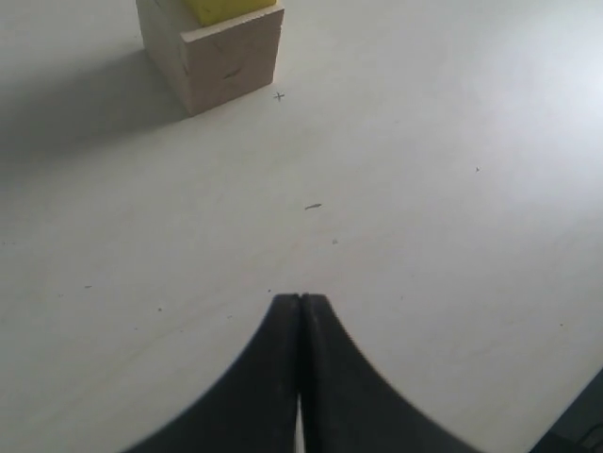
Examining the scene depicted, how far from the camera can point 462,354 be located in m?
0.320

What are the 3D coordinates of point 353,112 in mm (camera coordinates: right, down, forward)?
(47, -80, 399)

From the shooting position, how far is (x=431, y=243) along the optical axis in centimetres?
35.5

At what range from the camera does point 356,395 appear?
2.87 inches

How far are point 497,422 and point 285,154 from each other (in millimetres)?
238

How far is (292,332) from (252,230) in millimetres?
244

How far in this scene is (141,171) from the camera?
343 mm

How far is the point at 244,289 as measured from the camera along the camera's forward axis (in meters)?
0.316

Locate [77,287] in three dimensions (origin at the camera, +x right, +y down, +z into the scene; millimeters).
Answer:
(-142, 52, 300)

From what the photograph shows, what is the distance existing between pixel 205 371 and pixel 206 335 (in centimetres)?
2.2

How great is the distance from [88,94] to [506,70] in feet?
1.237

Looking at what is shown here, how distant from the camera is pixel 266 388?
7.4 centimetres

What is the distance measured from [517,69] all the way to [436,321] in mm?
274

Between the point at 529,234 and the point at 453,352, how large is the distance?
122 millimetres

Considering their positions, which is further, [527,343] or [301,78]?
[301,78]

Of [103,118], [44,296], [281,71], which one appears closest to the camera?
[44,296]

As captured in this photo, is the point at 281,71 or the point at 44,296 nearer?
the point at 44,296

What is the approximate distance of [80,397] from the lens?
0.273 m

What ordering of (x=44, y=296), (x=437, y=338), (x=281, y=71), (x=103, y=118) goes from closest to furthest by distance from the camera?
(x=44, y=296)
(x=437, y=338)
(x=103, y=118)
(x=281, y=71)

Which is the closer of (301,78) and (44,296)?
(44,296)

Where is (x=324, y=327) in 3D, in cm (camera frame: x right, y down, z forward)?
(0.5, 2.5, 9.7)

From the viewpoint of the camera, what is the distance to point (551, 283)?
35.6 centimetres

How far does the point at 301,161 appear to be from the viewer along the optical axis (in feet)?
1.210
